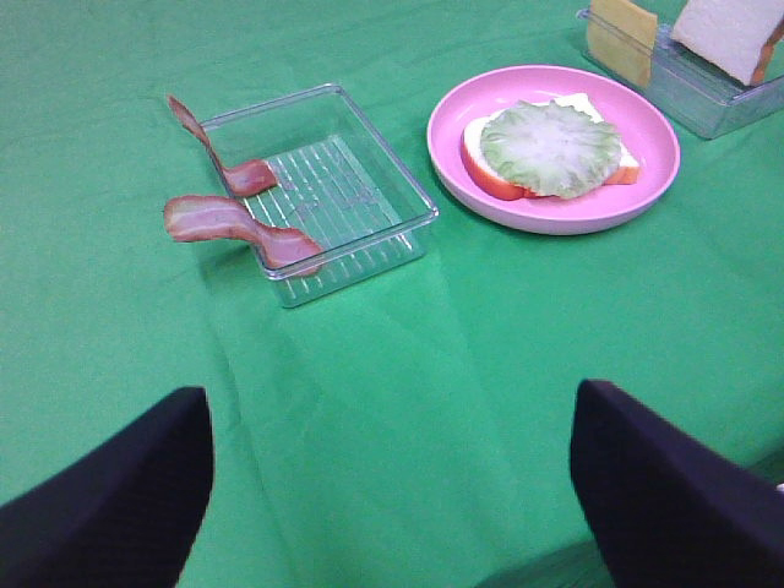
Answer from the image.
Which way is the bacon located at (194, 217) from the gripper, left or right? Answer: Left
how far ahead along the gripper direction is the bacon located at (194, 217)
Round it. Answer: Approx. 29 cm
